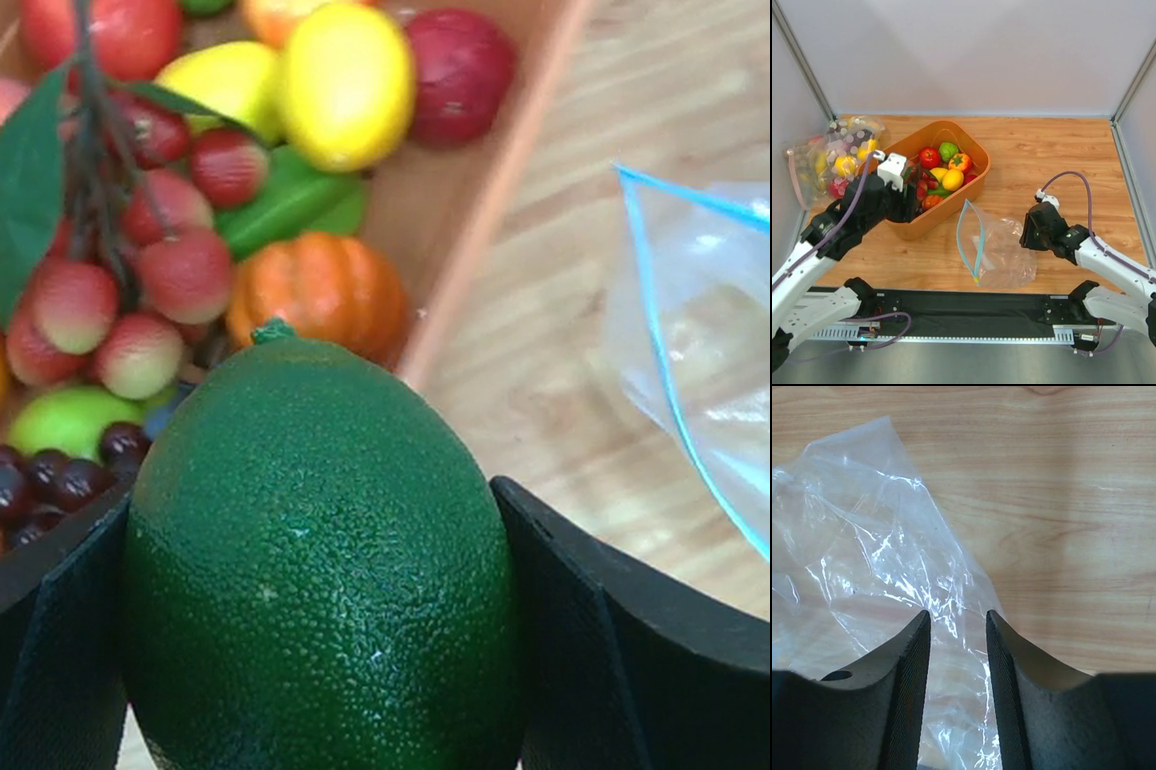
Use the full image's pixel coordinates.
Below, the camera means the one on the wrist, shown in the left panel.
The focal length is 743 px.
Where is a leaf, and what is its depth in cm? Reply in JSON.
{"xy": [22, 188], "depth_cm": 25.8}
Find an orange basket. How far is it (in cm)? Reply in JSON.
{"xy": [508, 174], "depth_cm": 25.2}
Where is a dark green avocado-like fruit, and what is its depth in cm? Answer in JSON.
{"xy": [317, 593], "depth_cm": 9.4}
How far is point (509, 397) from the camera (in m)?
0.406
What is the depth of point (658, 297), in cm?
42.1
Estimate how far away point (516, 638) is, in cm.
10.8
